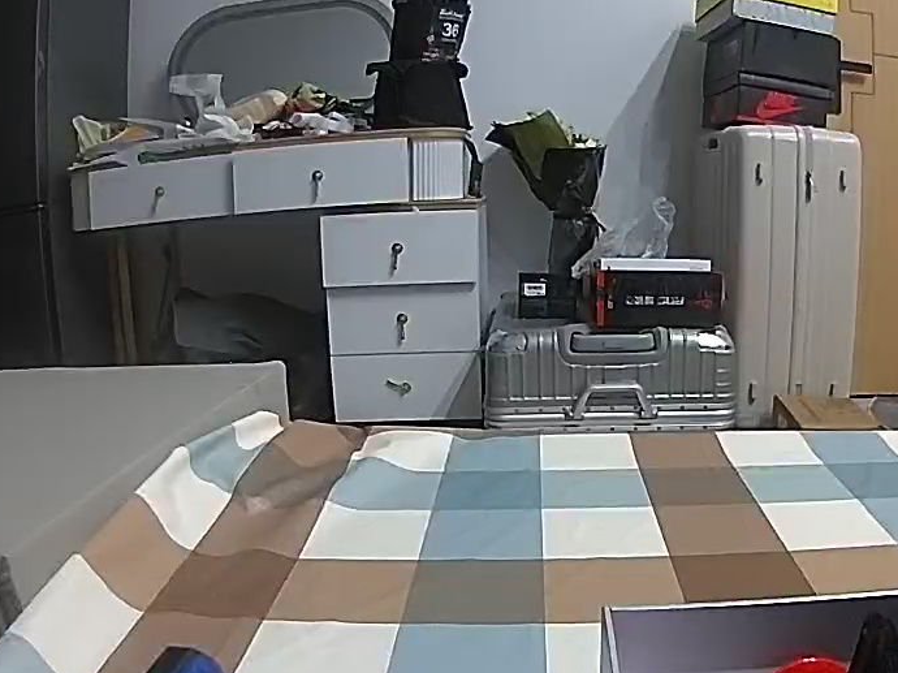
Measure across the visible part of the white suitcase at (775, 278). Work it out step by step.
Physical span ≈ 57.7 cm
Edges: (775, 126), (775, 395)
Span in pixels = 395 − 126 = 269 px
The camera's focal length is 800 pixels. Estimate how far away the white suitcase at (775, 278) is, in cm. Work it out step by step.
Distance = focal length × physical span / span in pixels = 800 × 57.7 / 269 = 171.6 cm
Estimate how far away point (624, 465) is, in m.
0.531
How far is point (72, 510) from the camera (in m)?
0.333
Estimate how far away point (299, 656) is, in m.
0.310
